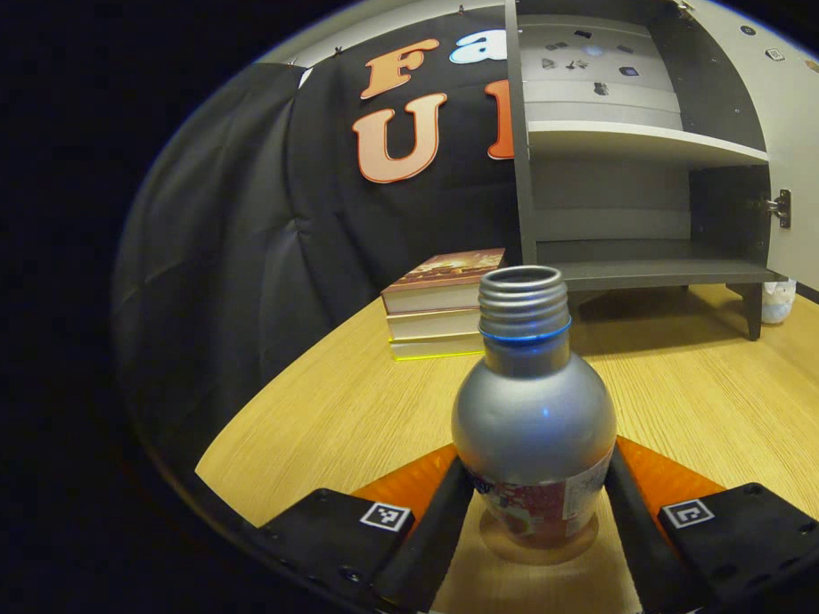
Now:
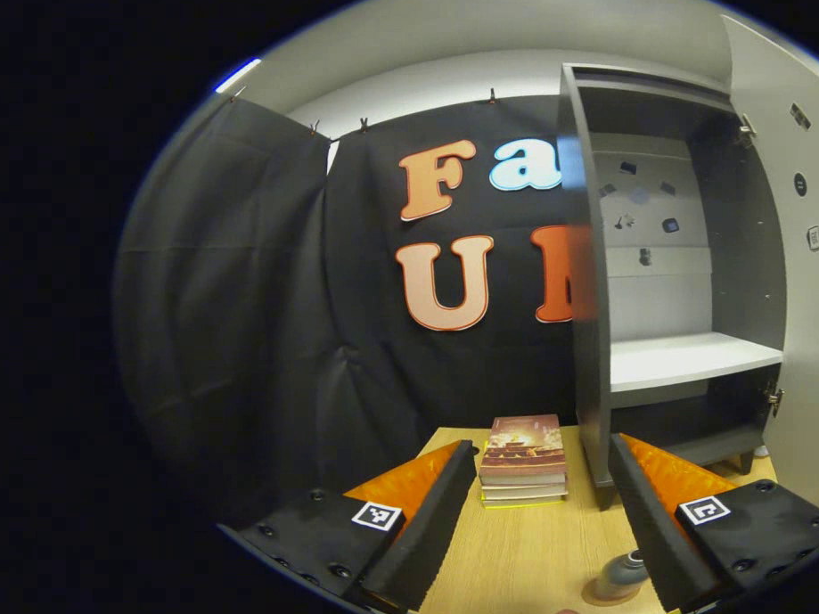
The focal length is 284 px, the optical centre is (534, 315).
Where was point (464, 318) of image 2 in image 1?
[413, 165]
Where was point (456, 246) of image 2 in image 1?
[410, 106]
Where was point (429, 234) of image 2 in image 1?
[385, 103]
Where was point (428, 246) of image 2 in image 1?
[383, 112]
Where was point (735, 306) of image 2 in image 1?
[708, 125]
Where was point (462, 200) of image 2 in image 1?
[420, 75]
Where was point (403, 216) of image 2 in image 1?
[362, 95]
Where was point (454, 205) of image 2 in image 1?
[412, 79]
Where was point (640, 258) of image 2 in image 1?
[595, 89]
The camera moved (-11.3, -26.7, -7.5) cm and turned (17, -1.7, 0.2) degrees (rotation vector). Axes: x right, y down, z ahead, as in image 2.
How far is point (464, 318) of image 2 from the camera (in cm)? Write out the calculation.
Same point in image 1: (413, 165)
Lens distortion: too large to triangulate
Depth ≈ 85.9 cm
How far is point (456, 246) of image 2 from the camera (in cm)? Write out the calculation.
Same point in image 1: (410, 106)
Lens distortion: too large to triangulate
Depth ≈ 84.3 cm
